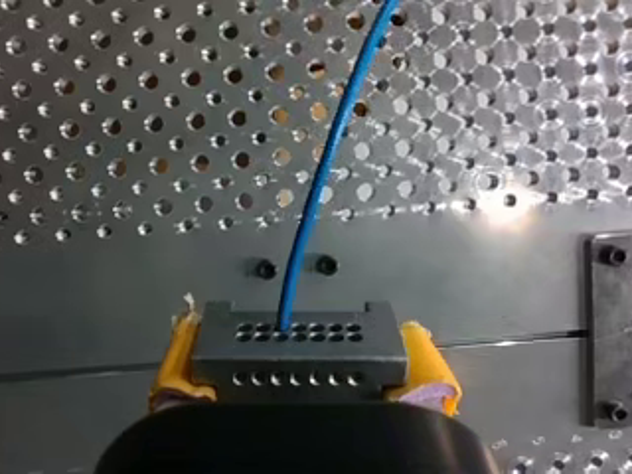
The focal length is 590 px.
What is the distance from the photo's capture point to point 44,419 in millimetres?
297

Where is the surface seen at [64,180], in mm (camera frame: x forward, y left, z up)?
(285, 122, 27)

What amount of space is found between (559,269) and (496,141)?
2.83 inches

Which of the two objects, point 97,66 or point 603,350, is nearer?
point 97,66

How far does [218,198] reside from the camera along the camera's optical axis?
0.290m

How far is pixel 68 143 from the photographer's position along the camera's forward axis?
28.3 cm

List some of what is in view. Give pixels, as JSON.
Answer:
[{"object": "blue cable", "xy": [318, 178]}, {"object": "dark grey connector", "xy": [295, 348]}]

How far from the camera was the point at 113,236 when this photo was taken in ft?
0.948

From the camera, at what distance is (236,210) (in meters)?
0.291

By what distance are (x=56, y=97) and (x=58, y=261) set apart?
7.9cm

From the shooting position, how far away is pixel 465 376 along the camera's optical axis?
1.003ft

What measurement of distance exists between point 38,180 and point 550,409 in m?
0.281

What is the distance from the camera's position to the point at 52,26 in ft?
0.911

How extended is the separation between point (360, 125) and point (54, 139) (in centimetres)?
14.7

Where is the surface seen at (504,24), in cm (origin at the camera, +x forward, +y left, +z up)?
(28.9, -8.9, 10.0)

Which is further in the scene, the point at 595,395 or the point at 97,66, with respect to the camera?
the point at 595,395

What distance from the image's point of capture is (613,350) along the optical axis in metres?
0.304
